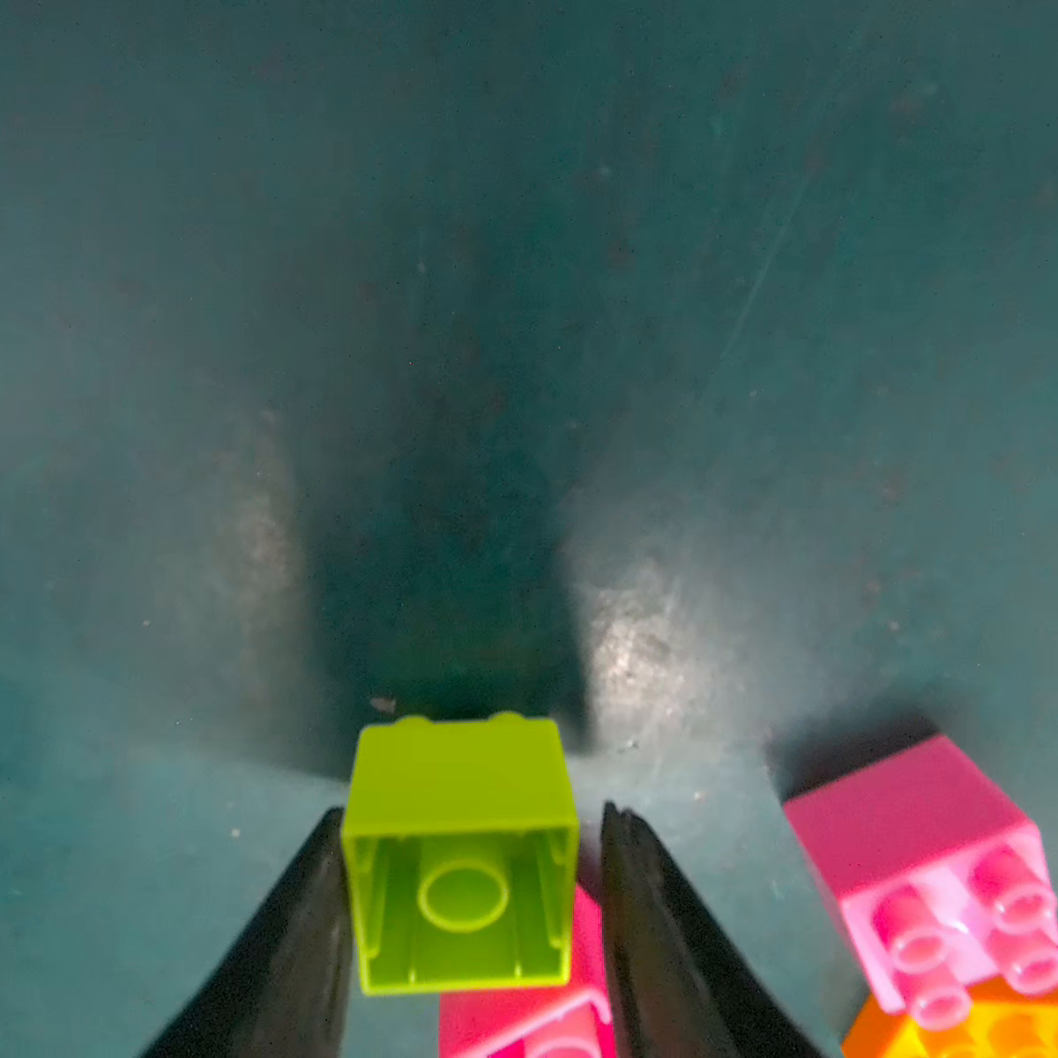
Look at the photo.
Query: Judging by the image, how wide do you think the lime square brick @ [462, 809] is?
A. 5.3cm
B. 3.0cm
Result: B. 3.0cm
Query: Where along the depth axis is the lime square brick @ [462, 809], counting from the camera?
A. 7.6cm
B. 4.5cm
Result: A. 7.6cm
